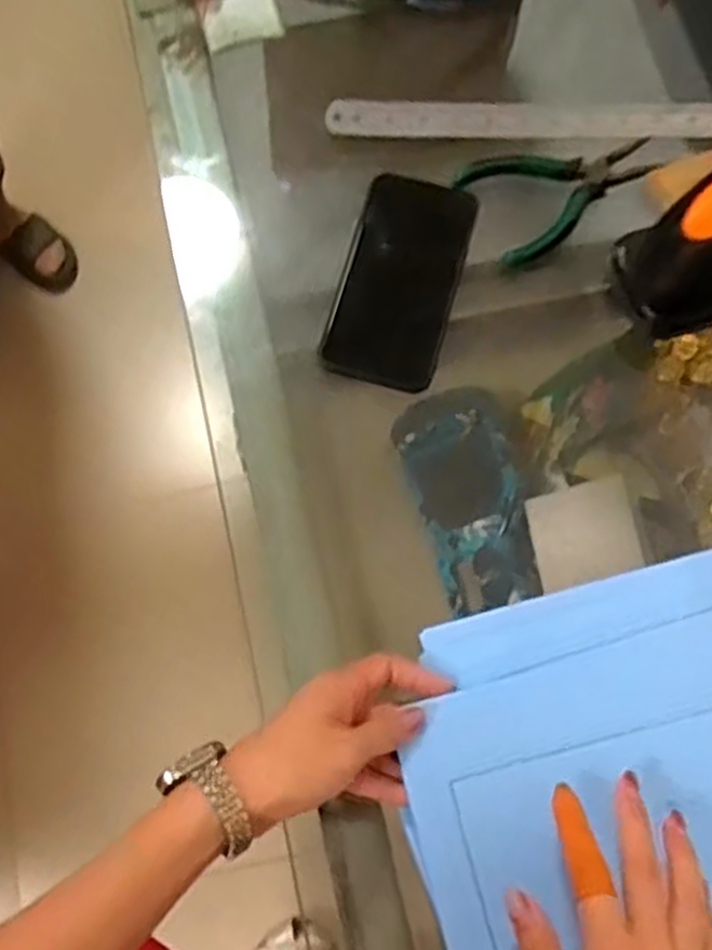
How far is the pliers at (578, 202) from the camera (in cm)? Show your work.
Edge pixels: (499, 259), (659, 167)
Actual span across the line of sight ≈ 13.4 cm
Span in the image = √((659 - 499)² + (259 - 167)²) = 185 px
Focal length ≈ 870 px
Distance = focal length × actual span / span in the image = 870 × 13.4 / 185 = 63.0 cm
